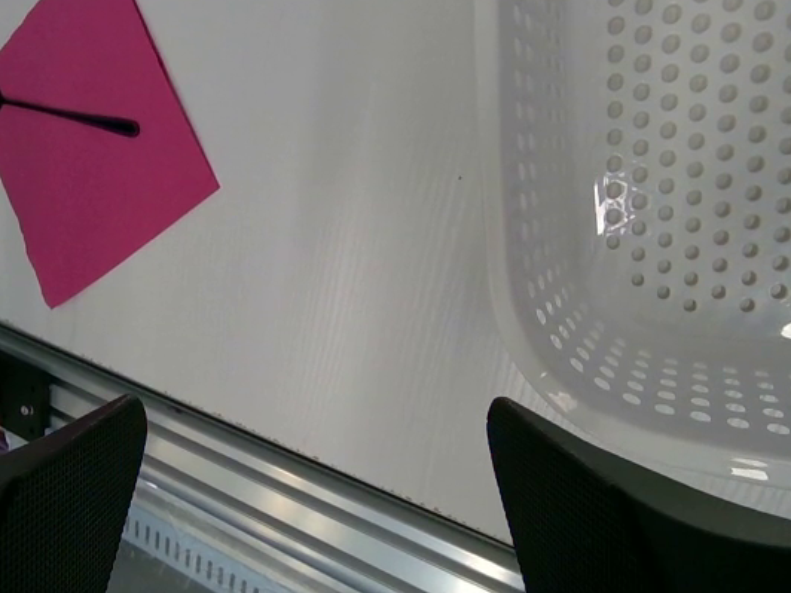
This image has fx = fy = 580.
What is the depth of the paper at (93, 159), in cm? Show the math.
Physical span ≈ 20.1 cm
Opposite edges: (28, 15), (135, 251)
Apparent span = √((135 - 28)² + (251 - 15)²) = 259 px
Depth = focal length · physical span / apparent span = 580 · 20.1 / 259 = 45.0 cm
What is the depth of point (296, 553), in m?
0.404
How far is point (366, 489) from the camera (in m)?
0.370
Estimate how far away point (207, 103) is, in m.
0.373
